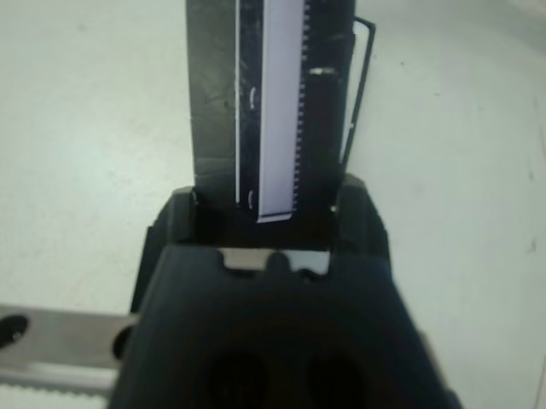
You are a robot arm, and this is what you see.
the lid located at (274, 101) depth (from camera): 0.087 metres
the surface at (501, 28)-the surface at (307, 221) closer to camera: The surface at (307, 221)
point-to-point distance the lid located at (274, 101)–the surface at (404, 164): 0.111 metres
